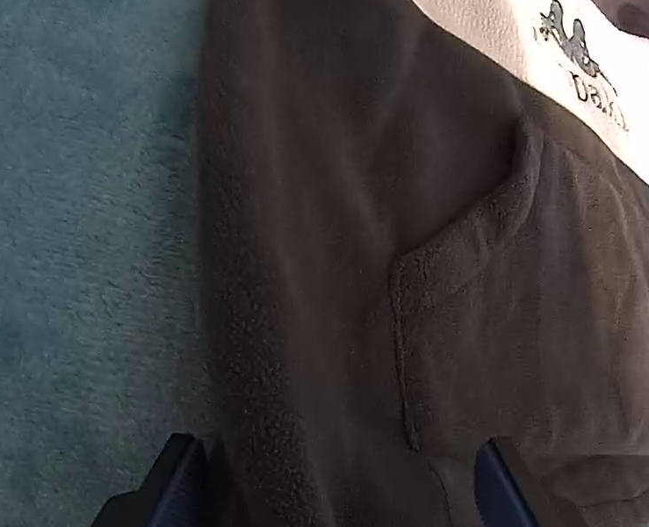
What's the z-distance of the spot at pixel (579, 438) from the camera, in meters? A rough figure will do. 0.18
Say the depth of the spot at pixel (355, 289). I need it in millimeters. 141
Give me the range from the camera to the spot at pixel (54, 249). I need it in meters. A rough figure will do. 0.11
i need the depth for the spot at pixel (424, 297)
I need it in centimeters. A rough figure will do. 15
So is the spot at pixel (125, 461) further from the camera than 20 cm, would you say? No
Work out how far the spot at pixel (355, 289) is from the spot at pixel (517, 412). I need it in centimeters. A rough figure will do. 7
